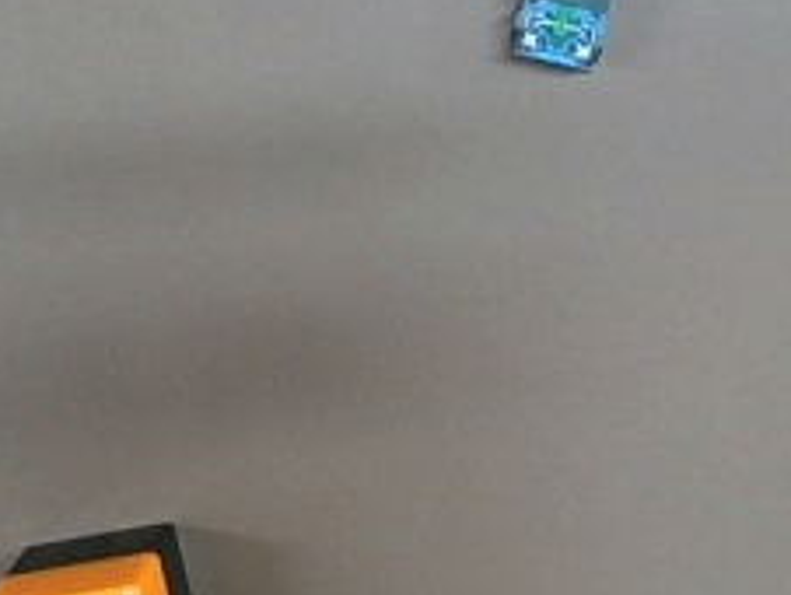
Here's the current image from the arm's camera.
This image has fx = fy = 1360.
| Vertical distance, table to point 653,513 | 0.0 centimeters |
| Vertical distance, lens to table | 57.0 centimeters |
